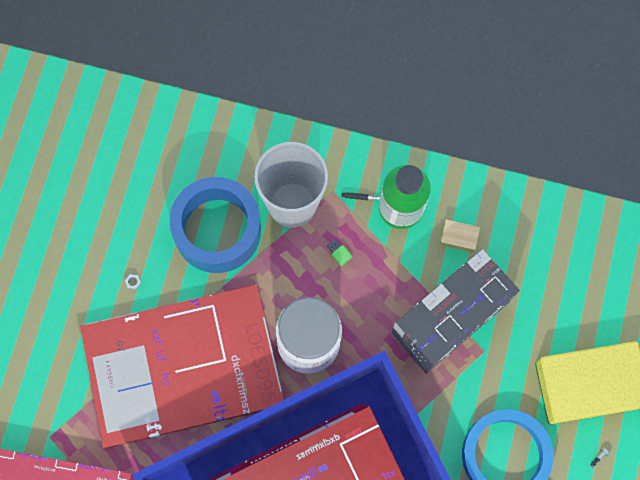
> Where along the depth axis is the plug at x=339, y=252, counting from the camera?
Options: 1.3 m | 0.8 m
1.3 m
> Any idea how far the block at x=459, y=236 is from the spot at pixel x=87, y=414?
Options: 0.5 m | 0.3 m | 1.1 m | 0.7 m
0.5 m
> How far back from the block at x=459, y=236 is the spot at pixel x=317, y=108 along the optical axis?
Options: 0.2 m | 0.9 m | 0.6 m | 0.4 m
0.9 m
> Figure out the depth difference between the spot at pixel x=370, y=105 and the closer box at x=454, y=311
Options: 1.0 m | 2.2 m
1.0 m
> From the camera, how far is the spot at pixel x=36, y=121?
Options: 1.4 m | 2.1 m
1.4 m
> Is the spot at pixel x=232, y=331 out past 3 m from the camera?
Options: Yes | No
No
